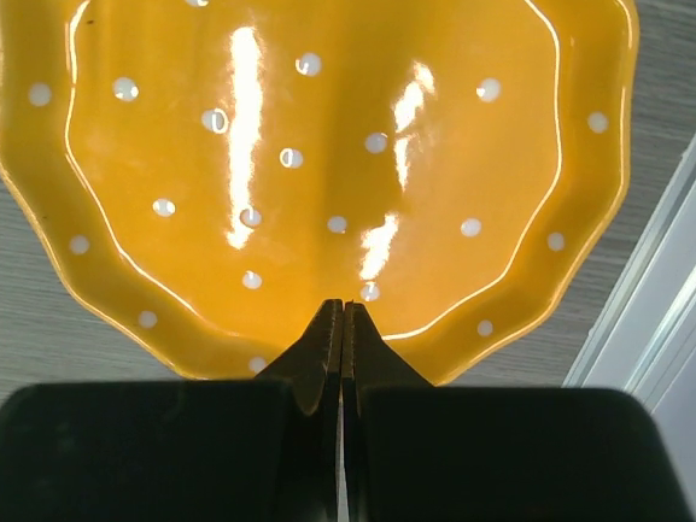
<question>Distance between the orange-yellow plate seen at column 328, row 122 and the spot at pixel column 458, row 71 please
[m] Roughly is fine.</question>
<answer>Between the orange-yellow plate seen at column 328, row 122 and the spot at pixel column 458, row 71, the distance is 0.04 m.</answer>
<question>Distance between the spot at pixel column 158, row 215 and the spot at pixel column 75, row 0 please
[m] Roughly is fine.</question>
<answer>Between the spot at pixel column 158, row 215 and the spot at pixel column 75, row 0, the distance is 0.07 m.</answer>
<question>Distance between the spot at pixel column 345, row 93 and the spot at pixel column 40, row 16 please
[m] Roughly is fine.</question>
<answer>Between the spot at pixel column 345, row 93 and the spot at pixel column 40, row 16, the distance is 0.09 m.</answer>
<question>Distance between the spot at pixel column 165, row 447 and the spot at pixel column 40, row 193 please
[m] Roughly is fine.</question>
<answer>Between the spot at pixel column 165, row 447 and the spot at pixel column 40, row 193, the distance is 0.15 m.</answer>
